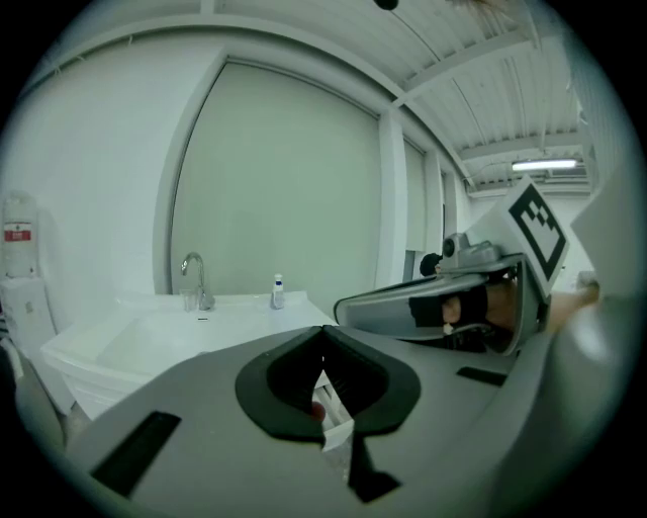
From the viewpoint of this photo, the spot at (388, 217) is 51.1 in away.
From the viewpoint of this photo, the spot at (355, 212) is 47.2 in away.
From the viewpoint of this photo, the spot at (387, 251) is 51.3 in away.
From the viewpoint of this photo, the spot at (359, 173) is 47.3 in away.
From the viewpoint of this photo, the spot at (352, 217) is 46.7 in away.
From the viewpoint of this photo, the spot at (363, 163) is 48.0 in away.
